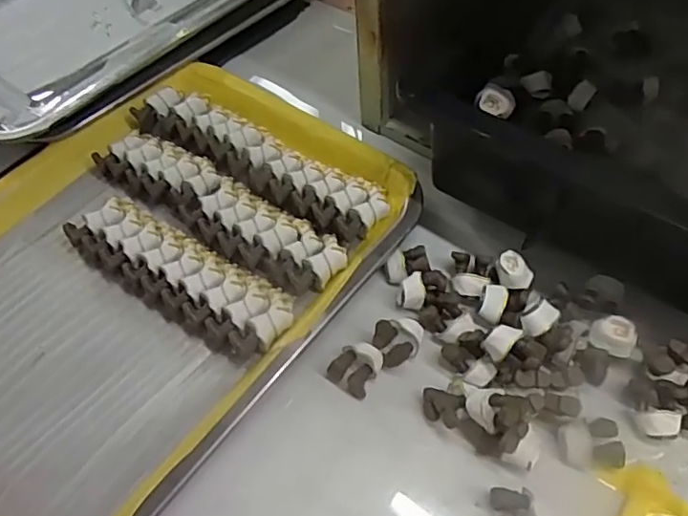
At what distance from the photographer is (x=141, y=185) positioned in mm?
396

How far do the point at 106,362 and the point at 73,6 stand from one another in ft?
1.196

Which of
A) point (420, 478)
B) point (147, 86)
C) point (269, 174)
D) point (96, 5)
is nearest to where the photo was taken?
point (420, 478)

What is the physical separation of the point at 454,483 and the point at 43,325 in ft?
0.846

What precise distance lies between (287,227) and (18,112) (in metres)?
0.251

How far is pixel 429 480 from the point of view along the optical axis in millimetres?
309

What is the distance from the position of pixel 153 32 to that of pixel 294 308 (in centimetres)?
29.6

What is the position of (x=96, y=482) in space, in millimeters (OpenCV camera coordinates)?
(-129, 116, 308)

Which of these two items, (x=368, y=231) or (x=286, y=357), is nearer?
(x=286, y=357)

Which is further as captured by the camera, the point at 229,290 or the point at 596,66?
the point at 596,66

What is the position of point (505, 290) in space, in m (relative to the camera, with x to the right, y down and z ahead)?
(0.093, 0.018, 0.342)

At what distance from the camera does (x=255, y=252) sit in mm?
362

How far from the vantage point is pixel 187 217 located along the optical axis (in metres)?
0.379

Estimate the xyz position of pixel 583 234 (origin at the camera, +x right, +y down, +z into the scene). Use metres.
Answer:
(0.142, -0.015, 0.353)

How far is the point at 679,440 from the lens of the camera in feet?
1.022

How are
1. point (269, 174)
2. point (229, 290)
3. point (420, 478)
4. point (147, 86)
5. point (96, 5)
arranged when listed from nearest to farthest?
1. point (420, 478)
2. point (229, 290)
3. point (269, 174)
4. point (147, 86)
5. point (96, 5)

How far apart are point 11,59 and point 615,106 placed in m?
0.479

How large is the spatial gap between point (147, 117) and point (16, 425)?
233 millimetres

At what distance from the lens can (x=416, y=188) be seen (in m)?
0.383

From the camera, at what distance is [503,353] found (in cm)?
30.5

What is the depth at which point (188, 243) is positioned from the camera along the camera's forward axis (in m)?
0.382

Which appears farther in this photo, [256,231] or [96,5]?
[96,5]

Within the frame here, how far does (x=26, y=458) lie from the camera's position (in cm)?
31.7
